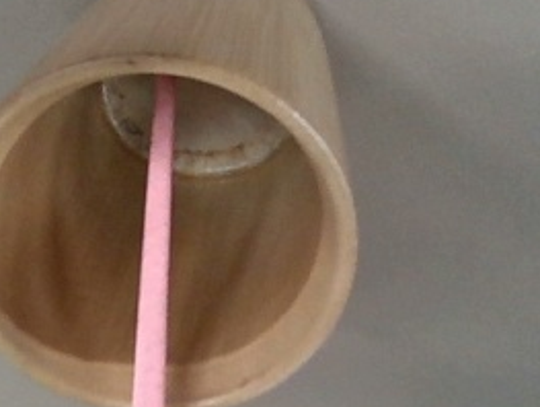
- the point at 516,389 camera distance: 32.2 cm
- depth difference (the point at 508,220 farther than the point at 35,93): 14.6 cm
- the point at 300,325 range from camera: 16.8 cm
- spatial distance the point at 300,325 to the point at 218,99: 11.3 cm
- depth to the point at 218,153: 26.5 cm
- depth to the point at 218,99: 26.1 cm
- distance from camera to the point at 79,109: 23.6 cm
- the point at 516,389 → the point at 79,109 length: 20.5 cm
